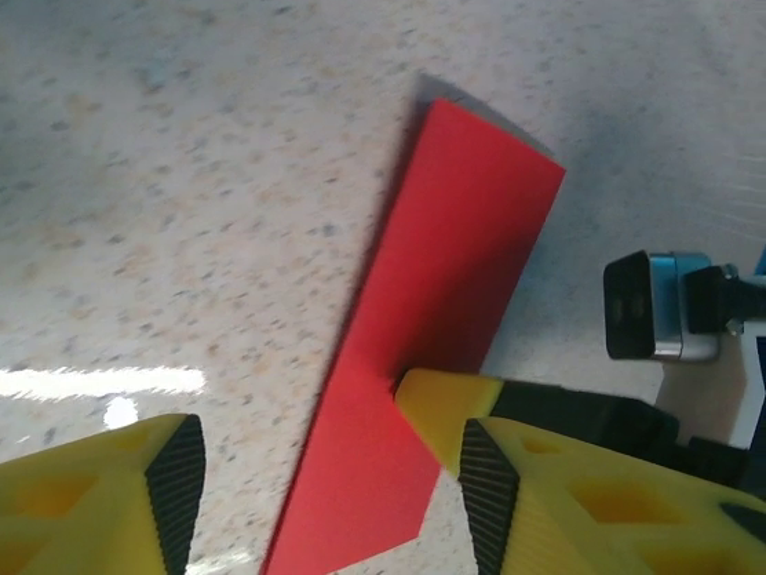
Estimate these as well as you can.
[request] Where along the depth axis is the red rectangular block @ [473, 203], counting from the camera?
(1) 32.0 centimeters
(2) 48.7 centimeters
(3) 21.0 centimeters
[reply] (3) 21.0 centimeters
